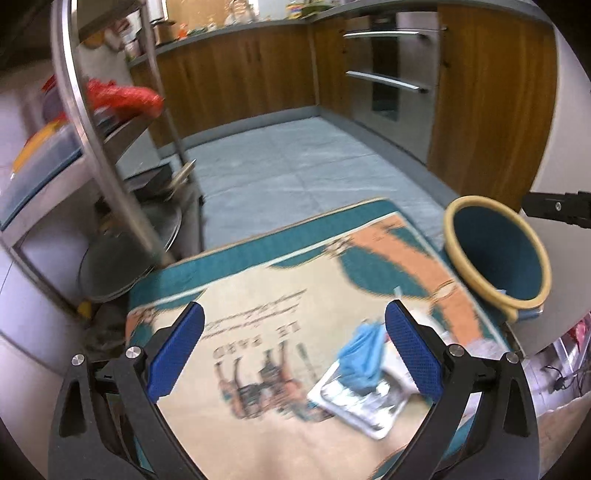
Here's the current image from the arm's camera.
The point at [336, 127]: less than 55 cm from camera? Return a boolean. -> False
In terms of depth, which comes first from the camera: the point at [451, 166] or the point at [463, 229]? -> The point at [463, 229]
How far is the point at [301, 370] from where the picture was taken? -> Roughly 22.7 cm
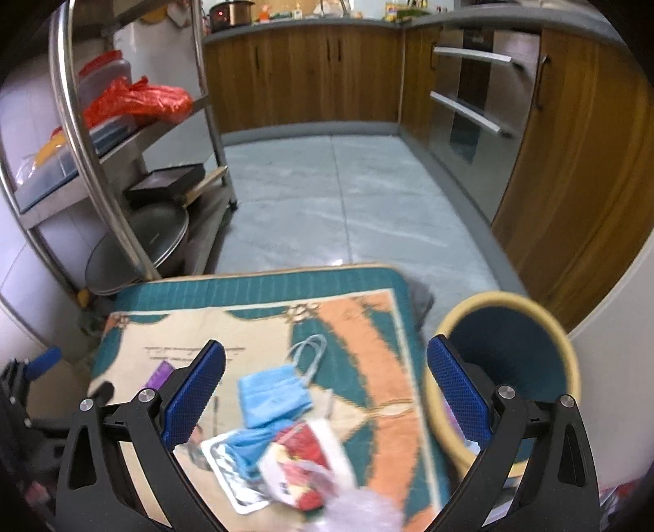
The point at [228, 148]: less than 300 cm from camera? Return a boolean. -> True
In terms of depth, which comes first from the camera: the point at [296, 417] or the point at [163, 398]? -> The point at [163, 398]
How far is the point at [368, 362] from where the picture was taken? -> Roughly 28.4 cm
